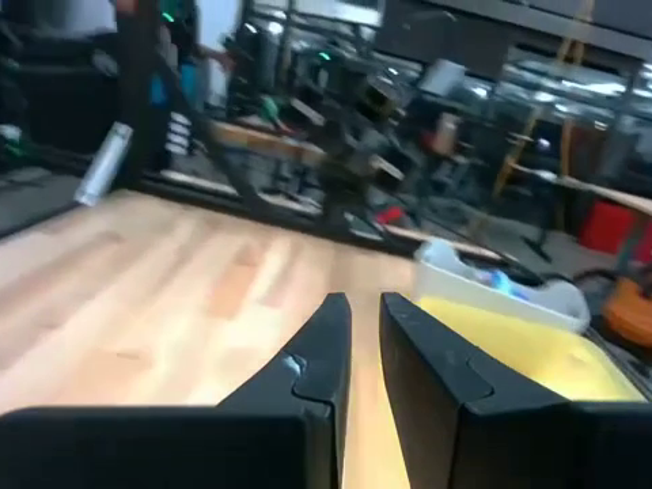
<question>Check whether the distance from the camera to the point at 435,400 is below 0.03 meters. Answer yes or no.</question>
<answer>no</answer>
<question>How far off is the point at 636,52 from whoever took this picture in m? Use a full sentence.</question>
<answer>Seen from the camera, the point at 636,52 lies at a depth of 3.96 meters.</answer>
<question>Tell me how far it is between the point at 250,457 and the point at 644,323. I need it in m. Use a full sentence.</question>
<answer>The actual distance between the point at 250,457 and the point at 644,323 is close to 3.19 meters.</answer>
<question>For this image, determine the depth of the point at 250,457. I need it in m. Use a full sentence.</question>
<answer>Looking through the camera, the point at 250,457 is about 0.04 meters away.</answer>
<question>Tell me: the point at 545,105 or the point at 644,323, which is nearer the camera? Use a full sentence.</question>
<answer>Looking at the point at 545,105 and the point at 644,323, what sits nearer the lens is the point at 644,323.</answer>
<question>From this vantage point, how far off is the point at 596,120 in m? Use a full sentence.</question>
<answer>By my estimate, the point at 596,120 is 4.15 meters from the camera.</answer>
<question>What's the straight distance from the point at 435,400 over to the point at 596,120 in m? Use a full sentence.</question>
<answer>The distance of the point at 435,400 from the point at 596,120 is about 4.96 meters.</answer>
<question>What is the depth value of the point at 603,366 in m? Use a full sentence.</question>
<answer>The range from the camera to the point at 603,366 is 0.42 meters.</answer>
